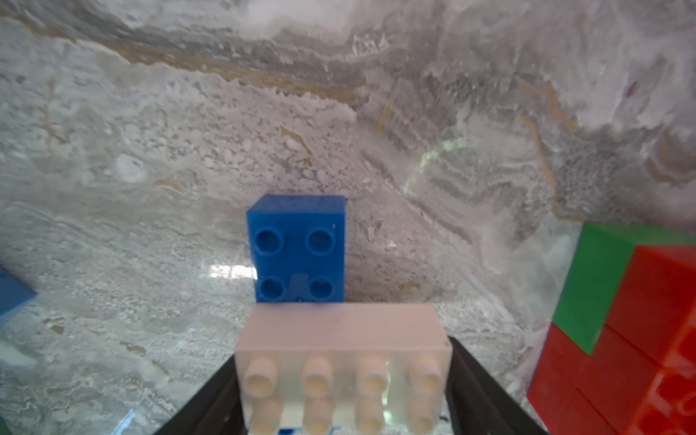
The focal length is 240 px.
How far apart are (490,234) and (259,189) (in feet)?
0.317

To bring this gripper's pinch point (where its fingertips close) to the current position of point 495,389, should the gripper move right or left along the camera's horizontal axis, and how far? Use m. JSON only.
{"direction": "right", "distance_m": 0.039}

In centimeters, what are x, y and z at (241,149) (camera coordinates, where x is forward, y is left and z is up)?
(9.0, 3.9, 2.2)

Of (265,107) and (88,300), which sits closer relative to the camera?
(265,107)

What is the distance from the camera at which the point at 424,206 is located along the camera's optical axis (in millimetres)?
99

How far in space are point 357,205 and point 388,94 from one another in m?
0.039

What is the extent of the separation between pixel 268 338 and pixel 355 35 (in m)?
0.094

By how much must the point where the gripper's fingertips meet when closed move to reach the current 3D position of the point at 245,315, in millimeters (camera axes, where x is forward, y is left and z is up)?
(17, 48, 7)

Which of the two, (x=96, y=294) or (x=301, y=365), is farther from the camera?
(x=96, y=294)

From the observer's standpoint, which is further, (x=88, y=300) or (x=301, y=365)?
(x=88, y=300)

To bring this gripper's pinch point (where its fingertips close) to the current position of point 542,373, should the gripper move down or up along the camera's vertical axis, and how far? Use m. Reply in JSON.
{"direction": "down", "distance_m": 0.025}

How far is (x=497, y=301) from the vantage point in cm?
11.4

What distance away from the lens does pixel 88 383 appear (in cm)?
12.2

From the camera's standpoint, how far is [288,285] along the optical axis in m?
0.084

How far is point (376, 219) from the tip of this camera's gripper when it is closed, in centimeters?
5.0

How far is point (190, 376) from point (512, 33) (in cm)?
19.3

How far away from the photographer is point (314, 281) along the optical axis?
0.276 ft

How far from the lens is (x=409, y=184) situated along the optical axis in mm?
96

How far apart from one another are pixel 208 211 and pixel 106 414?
0.127 meters

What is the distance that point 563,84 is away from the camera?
0.087 m

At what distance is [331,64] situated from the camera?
83mm

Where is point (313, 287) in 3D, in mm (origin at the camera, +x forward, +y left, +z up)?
(85, 12, -24)

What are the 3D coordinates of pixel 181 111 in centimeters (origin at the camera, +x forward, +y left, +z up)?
(8.6, 5.8, 3.3)

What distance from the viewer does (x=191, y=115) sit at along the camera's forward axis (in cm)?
8.6

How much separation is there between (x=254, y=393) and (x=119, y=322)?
88 millimetres
